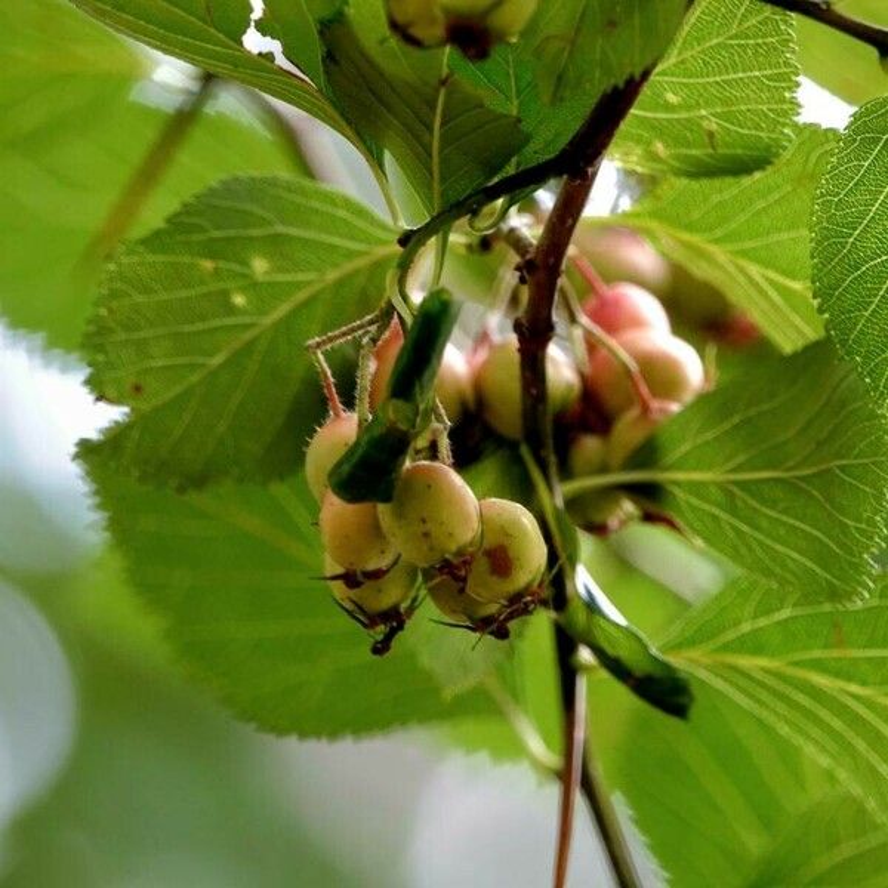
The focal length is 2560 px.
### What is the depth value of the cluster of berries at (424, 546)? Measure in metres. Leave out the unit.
0.252

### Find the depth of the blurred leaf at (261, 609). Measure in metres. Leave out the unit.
0.350

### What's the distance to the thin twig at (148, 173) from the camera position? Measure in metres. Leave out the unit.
0.378

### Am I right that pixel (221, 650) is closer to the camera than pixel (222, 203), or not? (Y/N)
N.

